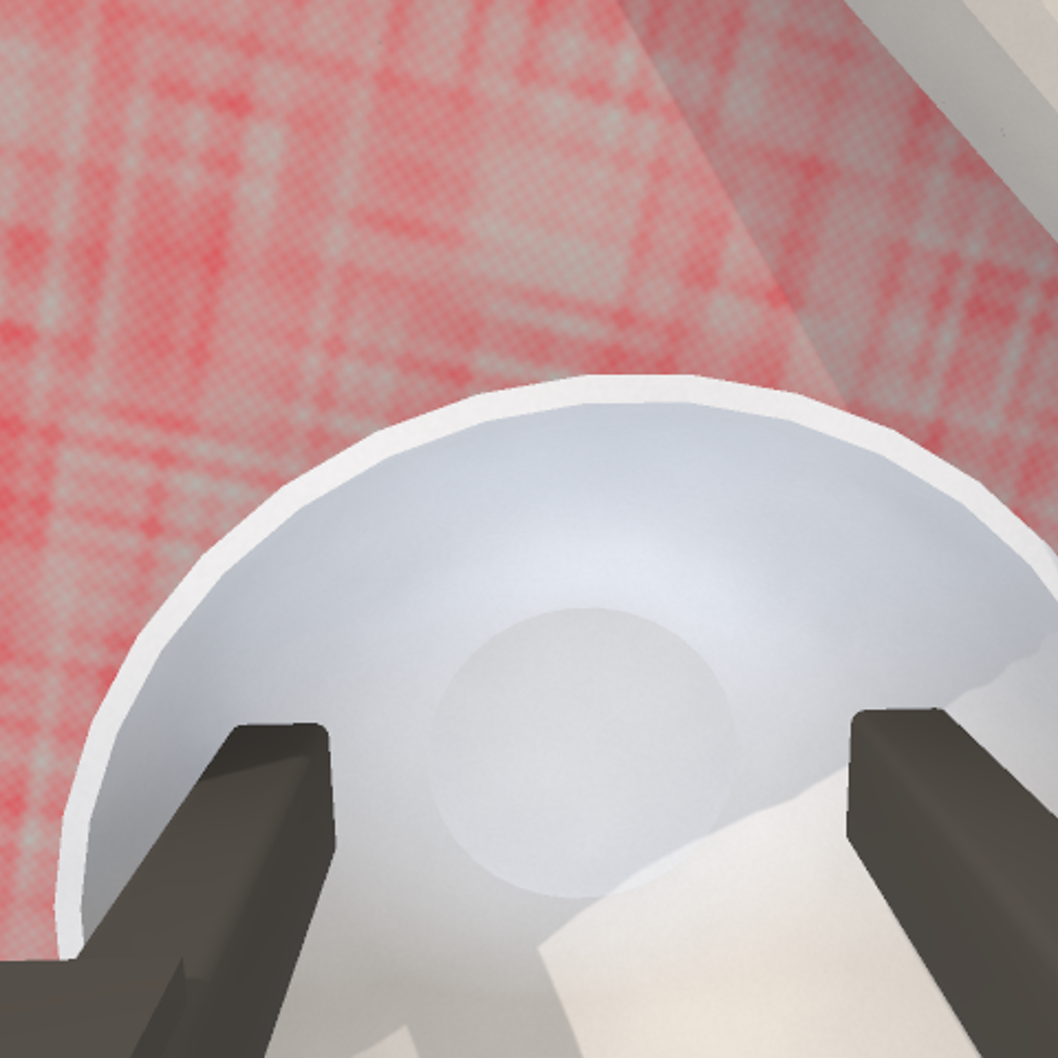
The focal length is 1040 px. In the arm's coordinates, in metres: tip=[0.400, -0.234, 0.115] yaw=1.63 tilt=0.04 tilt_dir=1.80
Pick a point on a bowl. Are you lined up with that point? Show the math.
Bowl: pixel (616, 721)
Going straight down, the gripper lands at: (572, 707)
Gap right in the picture ≈ 0.007 m
Gap up in the picture ≈ -0.002 m
Picture right, in the arm's axes = (cos(yaw), sin(yaw)) = (cos(1.63), sin(1.63)) = (-0.059, 0.998)
Picture up, in the arm's axes = (-sin(yaw), cos(yaw)) = (-0.998, -0.059)
Move = gap right × picture right + gap up × picture up = 0.007 × (-0.059, 0.998) + (-0.002) × (-0.998, -0.059) = (0.002, 0.007) m
New position = tip + move = (0.400, -0.234) + (0.002, 0.007) = (0.402, -0.227) m
Length of the move = √(0.002² + 0.007²) = 0.007 m
Lined up (within 0.02 m)? 0.007 < 0.02, so yes
